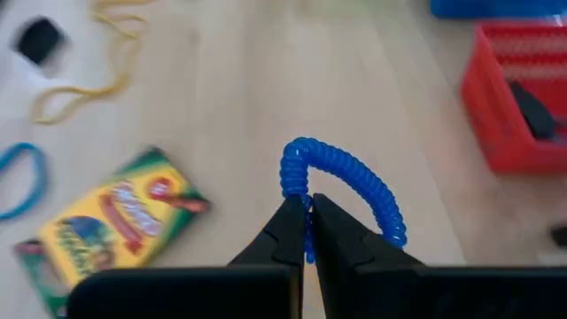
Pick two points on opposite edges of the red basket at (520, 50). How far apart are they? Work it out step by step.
Actual size ≈ 11.3 cm
Edges: (514, 25), (514, 172)
Size in pixels = 172 − 25 = 147 px
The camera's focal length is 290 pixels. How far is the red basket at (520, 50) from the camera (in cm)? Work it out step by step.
Depth = focal length × actual size / size in pixels = 290 × 11.3 / 147 = 22.3 cm
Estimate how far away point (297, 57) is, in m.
0.28
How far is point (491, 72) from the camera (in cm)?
20.4
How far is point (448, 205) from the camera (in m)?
0.21
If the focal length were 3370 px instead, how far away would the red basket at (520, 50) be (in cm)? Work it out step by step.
Depth = focal length × actual size / size in pixels = 3370 × 11.3 / 147 = 259.1 cm
